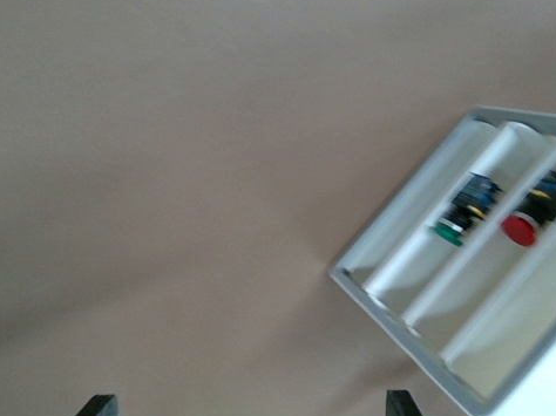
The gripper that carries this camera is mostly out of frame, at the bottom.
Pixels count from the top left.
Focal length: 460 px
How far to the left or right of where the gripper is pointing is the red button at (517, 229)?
Right: 23.8 cm.
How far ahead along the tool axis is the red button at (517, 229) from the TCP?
28.1 cm.
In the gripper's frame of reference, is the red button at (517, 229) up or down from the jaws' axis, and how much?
Up: 4.0 cm.
